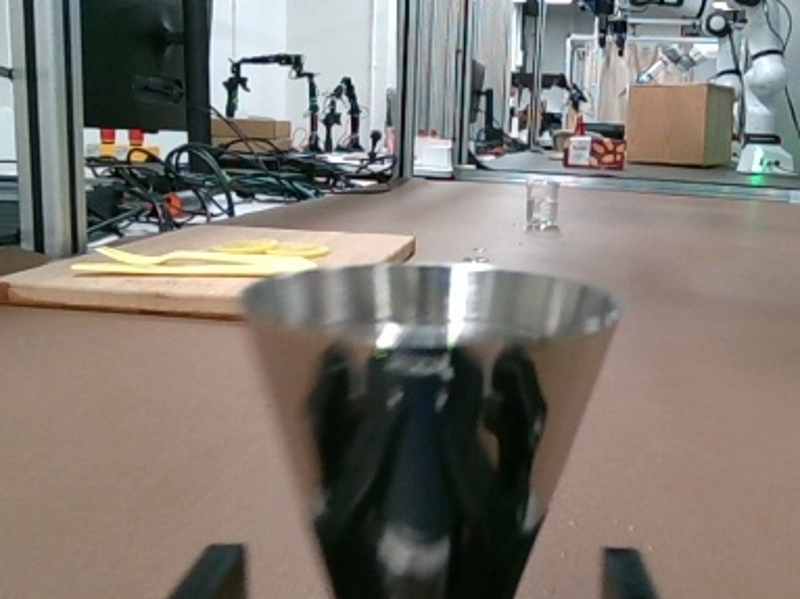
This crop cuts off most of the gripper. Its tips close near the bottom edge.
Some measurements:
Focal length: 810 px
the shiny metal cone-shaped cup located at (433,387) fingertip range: 88 mm
